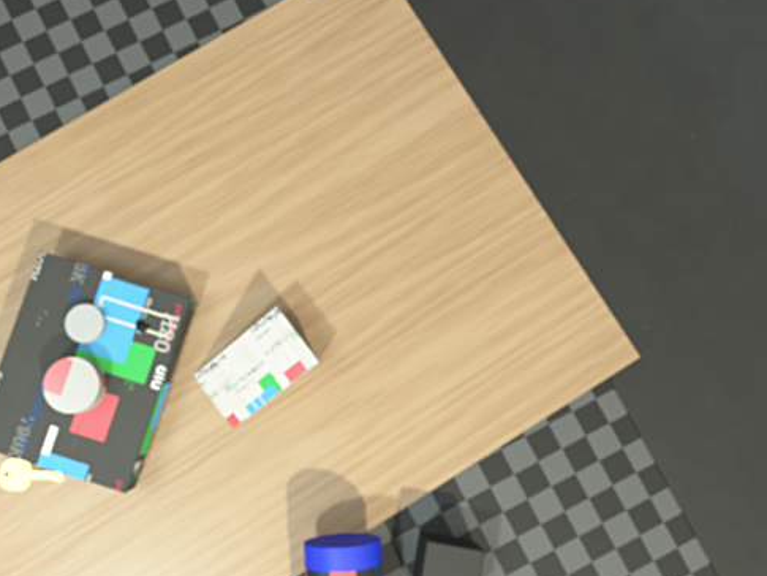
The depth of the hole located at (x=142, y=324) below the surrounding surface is 1 cm.
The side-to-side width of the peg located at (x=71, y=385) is 4 cm.
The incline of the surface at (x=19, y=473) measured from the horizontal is 0 deg.
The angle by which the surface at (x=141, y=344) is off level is 0 deg.
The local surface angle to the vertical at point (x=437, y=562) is 90 deg.
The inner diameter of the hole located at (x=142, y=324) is 1 cm.
